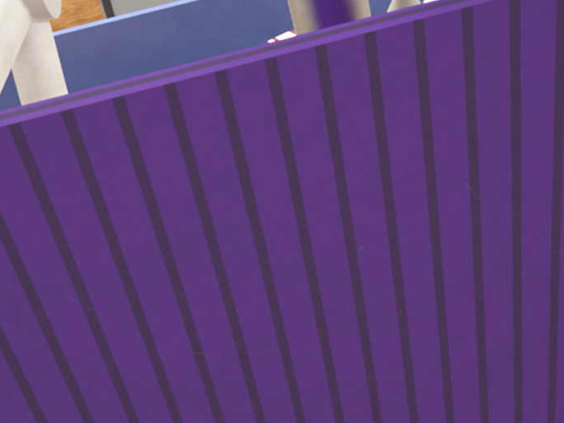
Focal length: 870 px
I'm wondering how far the surface at [25, 6] is from the surface at [54, 66].
0.094 m.
Checking: how far is the surface at [278, 15] from my camera right now?
1.793 m.
The surface at [426, 22] and the surface at [367, 277]: which is further from the camera?
The surface at [367, 277].
Tell me whether the surface at [25, 6] is closer to the camera than the surface at [417, 250].
No.
If you measured straight from the surface at [367, 277] to the surface at [92, 174] with a ruler, what would you get?
0.205 m.
Check which of the surface at [54, 66] and the surface at [92, 174] is farther from the camera.
The surface at [54, 66].
